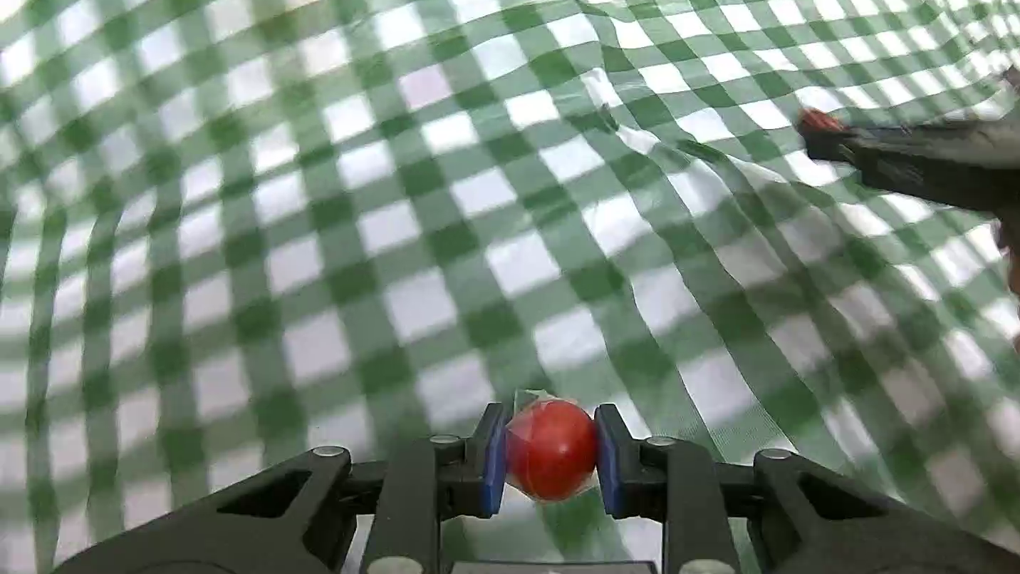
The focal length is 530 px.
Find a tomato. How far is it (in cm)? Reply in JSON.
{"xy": [552, 441], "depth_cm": 12.3}
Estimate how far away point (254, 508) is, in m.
0.07
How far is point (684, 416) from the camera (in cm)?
24.2
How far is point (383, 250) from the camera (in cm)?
29.4
